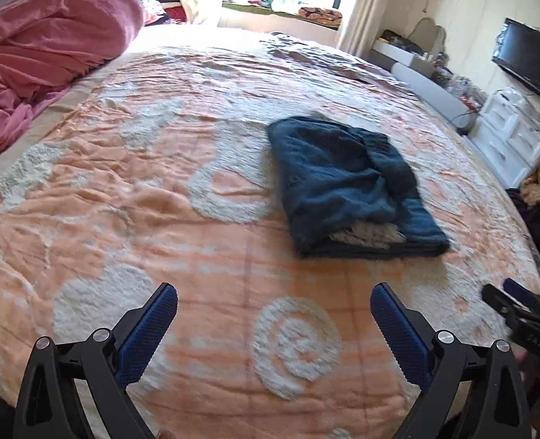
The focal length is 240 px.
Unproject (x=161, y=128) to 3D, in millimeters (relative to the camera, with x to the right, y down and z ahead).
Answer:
(-150, -126, 290)

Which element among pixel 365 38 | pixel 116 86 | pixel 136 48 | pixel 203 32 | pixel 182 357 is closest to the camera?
pixel 182 357

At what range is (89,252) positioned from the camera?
0.15 metres

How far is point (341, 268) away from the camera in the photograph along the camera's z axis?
0.20 meters

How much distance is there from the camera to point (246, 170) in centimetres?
26.5

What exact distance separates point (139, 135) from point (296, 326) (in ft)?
0.95

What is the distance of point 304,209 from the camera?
18.3 centimetres

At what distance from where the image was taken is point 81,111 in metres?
0.30

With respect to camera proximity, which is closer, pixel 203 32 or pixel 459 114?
pixel 203 32

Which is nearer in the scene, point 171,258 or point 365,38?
point 171,258

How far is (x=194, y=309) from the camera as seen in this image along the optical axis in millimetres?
148

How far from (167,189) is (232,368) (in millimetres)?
173

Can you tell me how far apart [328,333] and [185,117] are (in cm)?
33.3

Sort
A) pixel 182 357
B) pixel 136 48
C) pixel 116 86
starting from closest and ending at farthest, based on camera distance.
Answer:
pixel 182 357
pixel 116 86
pixel 136 48

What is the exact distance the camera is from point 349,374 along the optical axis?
0.441 feet

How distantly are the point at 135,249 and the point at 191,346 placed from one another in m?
0.09

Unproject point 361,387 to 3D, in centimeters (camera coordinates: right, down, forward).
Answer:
(6.4, 11.8, 12.9)

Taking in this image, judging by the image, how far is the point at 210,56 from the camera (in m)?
0.59

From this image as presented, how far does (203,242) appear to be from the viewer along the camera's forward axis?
188mm

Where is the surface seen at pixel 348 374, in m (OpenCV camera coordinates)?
(0.054, 0.108, 0.135)

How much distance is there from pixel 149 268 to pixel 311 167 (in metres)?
0.17

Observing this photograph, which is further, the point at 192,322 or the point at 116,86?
the point at 116,86

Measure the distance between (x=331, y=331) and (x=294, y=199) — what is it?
106 mm
